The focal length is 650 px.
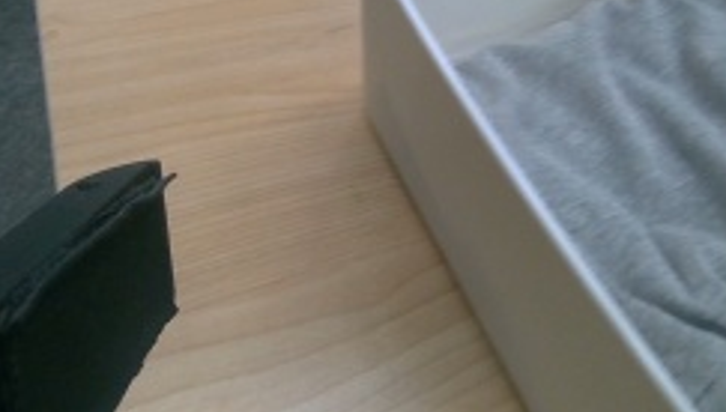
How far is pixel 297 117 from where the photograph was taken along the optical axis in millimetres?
278

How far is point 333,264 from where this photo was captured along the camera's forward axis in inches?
9.38

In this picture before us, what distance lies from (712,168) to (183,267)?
0.611 feet

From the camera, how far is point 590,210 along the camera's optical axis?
0.710 ft

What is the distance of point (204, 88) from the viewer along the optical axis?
0.285 m

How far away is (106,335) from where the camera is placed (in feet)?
0.254

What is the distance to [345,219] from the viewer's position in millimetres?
249

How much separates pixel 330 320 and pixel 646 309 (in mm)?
101

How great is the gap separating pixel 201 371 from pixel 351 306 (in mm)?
53

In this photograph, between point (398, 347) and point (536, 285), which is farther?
point (398, 347)

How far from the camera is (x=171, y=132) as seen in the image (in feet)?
0.885

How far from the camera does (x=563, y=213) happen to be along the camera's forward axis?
0.217 m

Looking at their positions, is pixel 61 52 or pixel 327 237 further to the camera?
pixel 61 52

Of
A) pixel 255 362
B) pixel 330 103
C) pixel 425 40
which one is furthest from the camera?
pixel 330 103

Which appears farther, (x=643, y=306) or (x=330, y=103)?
(x=330, y=103)

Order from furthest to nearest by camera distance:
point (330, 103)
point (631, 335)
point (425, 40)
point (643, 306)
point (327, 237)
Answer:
point (330, 103) → point (327, 237) → point (643, 306) → point (425, 40) → point (631, 335)

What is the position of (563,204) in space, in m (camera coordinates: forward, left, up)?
(0.219, -0.068, 0.001)

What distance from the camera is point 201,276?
23.2 cm

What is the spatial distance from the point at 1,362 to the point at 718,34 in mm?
265

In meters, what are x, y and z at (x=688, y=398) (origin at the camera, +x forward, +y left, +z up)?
(0.174, -0.087, -0.051)

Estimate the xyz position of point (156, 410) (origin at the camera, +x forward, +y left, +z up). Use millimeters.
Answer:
(206, 62, -62)

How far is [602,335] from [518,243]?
3.2cm

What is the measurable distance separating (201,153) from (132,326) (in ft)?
0.614
